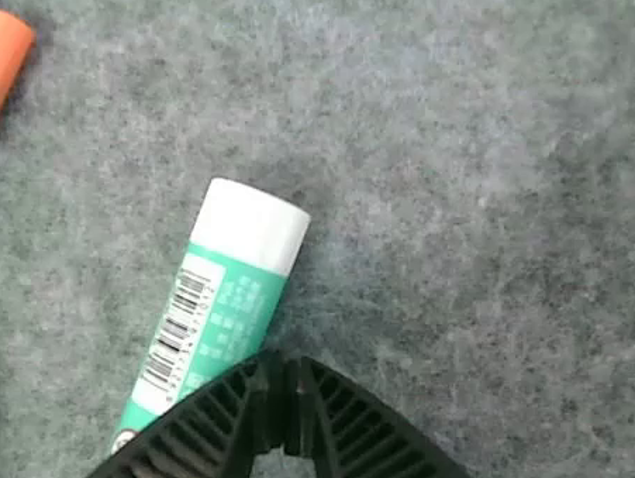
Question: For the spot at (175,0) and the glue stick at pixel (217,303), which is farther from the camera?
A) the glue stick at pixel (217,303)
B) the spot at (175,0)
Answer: B

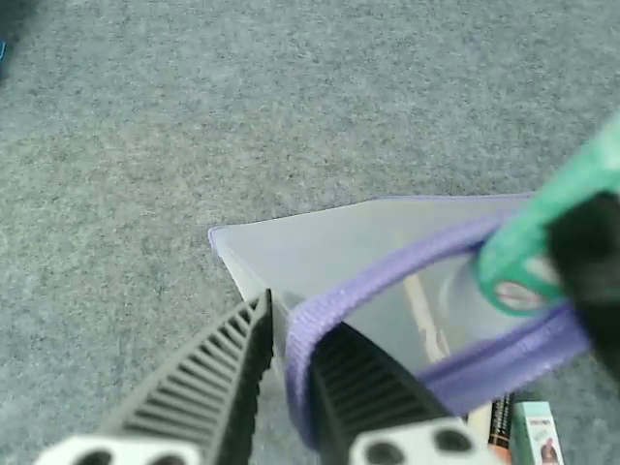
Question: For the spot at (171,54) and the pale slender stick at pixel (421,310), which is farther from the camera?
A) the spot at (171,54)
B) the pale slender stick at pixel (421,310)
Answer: A

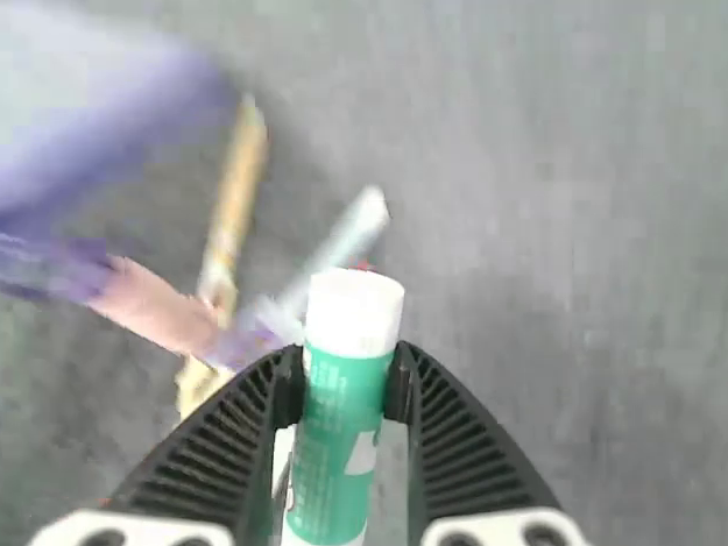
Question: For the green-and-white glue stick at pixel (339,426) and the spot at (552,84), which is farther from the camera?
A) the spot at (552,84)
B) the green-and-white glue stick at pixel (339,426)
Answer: A

